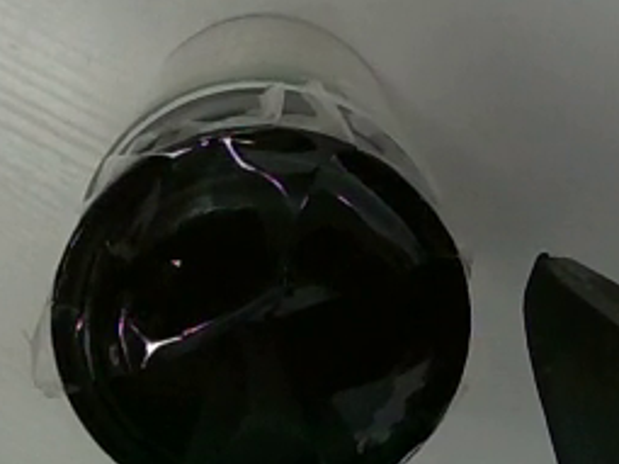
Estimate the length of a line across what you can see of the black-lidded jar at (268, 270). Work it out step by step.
Real size ≈ 5.9 cm
Edges: (72, 402), (419, 170)
Size in pixels = sqrt((419 - 72)^2 + (402 - 170)^2) = 417 px
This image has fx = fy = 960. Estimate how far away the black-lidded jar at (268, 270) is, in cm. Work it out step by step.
Distance from the camera = focal length * real size / size in pixels = 960 * 5.9 / 417 = 13.6 cm
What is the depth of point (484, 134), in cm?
23.9
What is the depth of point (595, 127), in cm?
23.8
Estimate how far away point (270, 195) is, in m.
0.128
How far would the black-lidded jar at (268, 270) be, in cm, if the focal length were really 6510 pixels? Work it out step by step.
Distance from the camera = focal length * real size / size in pixels = 6510 * 5.9 / 417 = 92.1 cm
